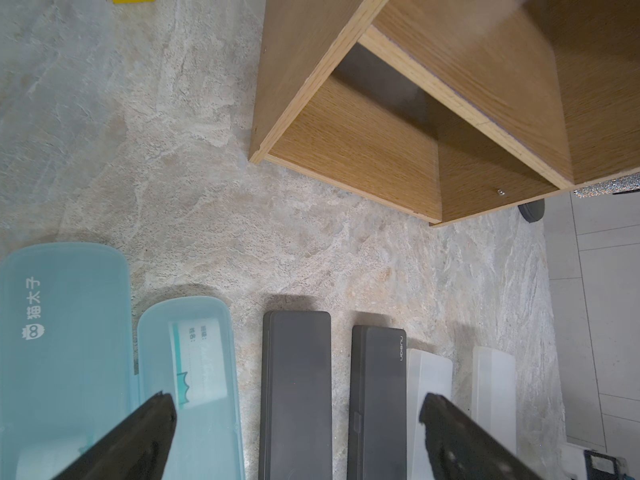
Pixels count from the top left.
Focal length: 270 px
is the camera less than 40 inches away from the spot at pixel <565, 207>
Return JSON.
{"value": true}
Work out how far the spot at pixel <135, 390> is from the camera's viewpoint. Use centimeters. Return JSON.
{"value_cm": 18.5}
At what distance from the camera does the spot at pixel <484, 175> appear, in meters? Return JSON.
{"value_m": 0.381}
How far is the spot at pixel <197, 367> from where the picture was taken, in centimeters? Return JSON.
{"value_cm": 20.8}
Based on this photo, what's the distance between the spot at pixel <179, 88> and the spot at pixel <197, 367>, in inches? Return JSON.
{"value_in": 9.6}
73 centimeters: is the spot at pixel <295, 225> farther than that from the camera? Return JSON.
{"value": false}
